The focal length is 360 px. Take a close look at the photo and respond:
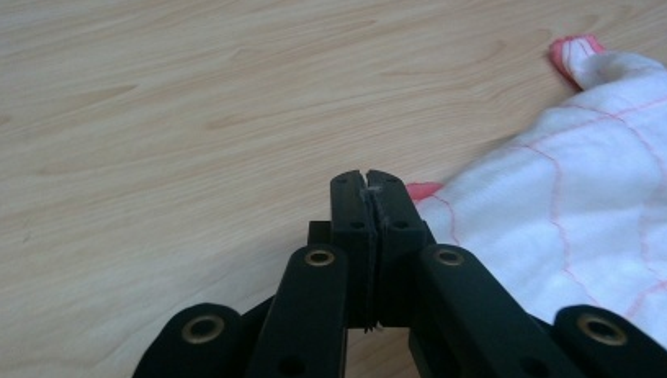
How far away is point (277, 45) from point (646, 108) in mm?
221

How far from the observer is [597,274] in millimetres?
148

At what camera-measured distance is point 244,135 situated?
203 millimetres

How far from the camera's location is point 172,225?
17.1 centimetres

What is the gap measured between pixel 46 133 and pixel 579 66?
13.11 inches

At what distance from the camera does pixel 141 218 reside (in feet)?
0.567

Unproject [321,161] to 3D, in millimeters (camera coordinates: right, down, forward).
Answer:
(-7, -15, 194)

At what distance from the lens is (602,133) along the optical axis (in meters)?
0.178

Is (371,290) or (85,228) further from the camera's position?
(85,228)

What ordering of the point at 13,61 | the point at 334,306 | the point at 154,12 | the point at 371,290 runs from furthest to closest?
the point at 154,12
the point at 13,61
the point at 371,290
the point at 334,306

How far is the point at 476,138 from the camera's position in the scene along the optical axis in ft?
0.675

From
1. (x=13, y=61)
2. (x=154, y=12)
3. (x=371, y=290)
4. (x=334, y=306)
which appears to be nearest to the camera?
(x=334, y=306)

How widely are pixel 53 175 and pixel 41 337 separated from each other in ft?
0.282

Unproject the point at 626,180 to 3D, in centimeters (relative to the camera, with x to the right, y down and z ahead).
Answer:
(14.1, -0.4, 17.1)

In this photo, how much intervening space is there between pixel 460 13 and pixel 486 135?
126 mm

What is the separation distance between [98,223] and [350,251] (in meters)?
0.150

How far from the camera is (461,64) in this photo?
24.2 centimetres

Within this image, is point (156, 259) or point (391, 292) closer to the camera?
point (391, 292)

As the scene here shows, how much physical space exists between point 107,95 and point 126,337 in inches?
6.04

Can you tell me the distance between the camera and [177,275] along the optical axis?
6.20 inches

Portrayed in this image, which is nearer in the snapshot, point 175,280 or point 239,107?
point 175,280

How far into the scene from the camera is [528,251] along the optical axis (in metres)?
0.141

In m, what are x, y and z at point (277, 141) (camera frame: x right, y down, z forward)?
(-0.032, -0.027, 0.201)
